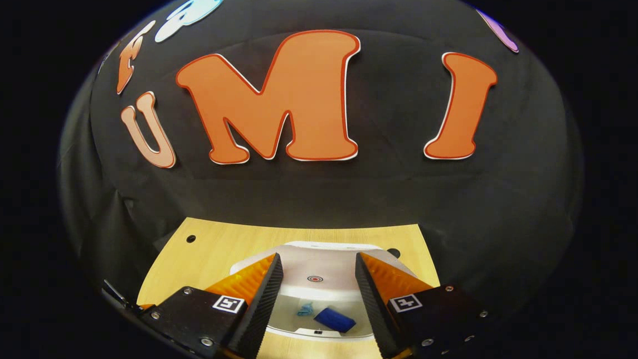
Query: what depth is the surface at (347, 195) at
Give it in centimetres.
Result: 45.2cm
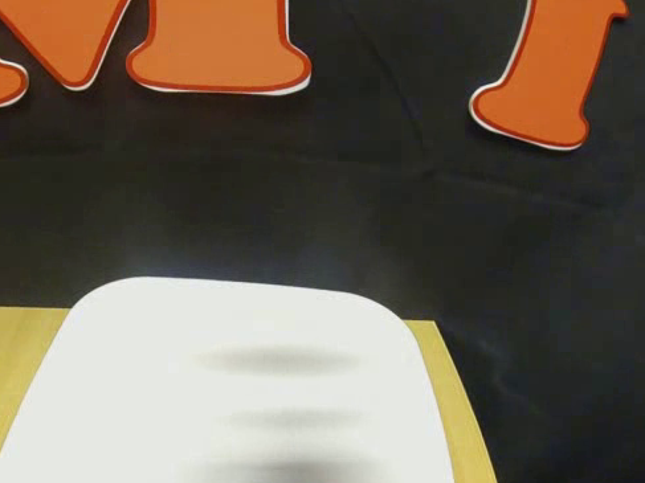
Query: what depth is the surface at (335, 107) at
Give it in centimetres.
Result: 34.8cm
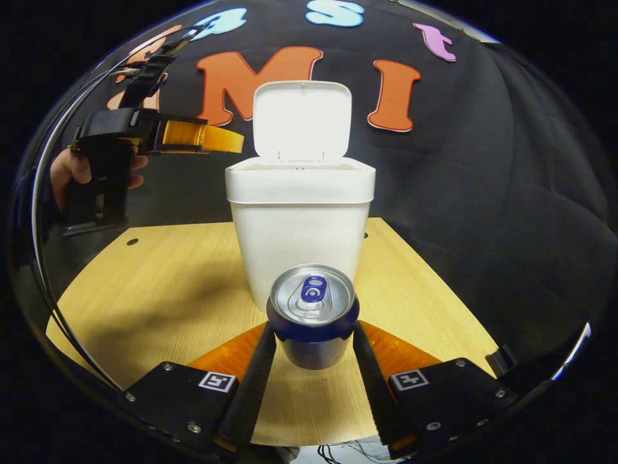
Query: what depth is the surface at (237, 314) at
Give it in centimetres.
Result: 32.2cm
